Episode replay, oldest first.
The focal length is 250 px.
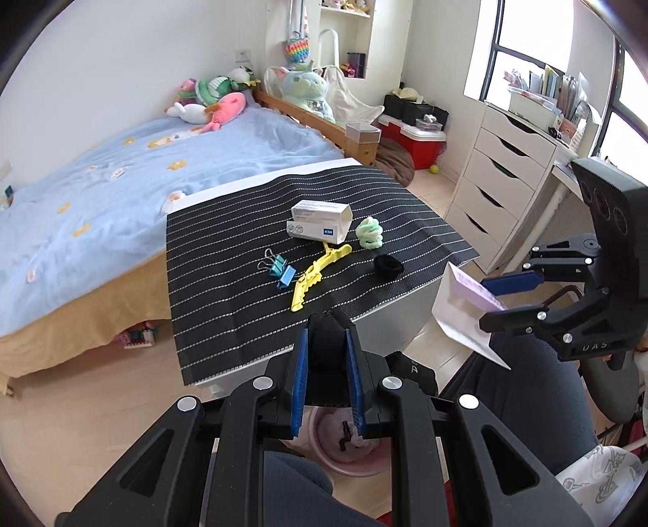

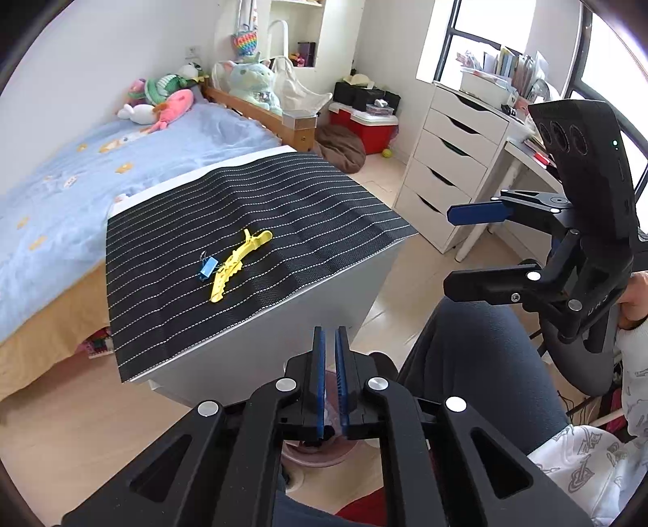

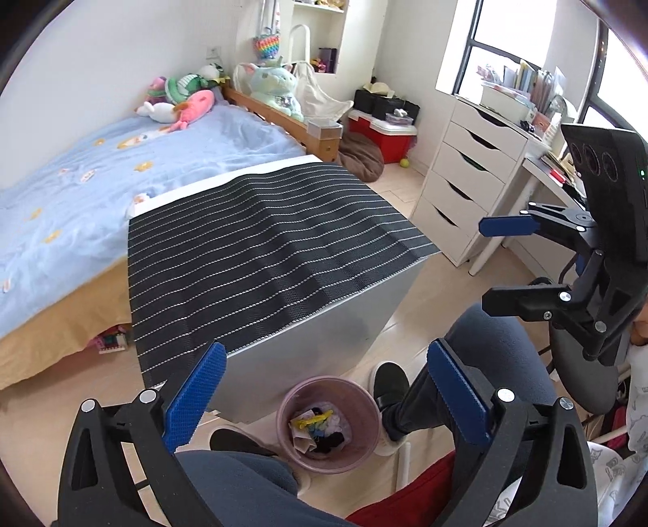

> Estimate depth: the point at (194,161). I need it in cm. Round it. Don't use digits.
Fifty-six centimetres.
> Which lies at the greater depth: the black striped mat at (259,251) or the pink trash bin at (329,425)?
The pink trash bin.
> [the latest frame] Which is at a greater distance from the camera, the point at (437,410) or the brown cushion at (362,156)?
The brown cushion at (362,156).
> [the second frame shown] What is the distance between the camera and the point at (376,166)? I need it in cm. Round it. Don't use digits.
One hundred fifty centimetres.
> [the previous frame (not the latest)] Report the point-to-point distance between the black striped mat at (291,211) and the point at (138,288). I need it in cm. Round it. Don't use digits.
Twenty-three centimetres.
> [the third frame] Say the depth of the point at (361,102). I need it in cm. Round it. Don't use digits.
One hundred forty-one centimetres.
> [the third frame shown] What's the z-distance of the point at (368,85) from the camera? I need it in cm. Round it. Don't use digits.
One hundred thirty-eight centimetres.
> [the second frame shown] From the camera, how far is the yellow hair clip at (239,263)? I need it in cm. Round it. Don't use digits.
Twenty-seven centimetres.
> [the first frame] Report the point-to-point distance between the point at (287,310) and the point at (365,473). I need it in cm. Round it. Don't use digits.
Thirty-six centimetres.
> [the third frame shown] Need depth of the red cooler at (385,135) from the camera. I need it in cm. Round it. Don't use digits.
One hundred thirty-seven centimetres.
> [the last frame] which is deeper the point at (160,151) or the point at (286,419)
The point at (160,151).
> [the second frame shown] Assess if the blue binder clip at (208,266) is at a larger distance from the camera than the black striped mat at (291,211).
No.
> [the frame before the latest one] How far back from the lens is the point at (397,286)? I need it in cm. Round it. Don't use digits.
Ninety-two centimetres.
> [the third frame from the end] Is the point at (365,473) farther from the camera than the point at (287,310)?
Yes.
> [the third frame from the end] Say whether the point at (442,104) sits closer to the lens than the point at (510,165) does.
No.
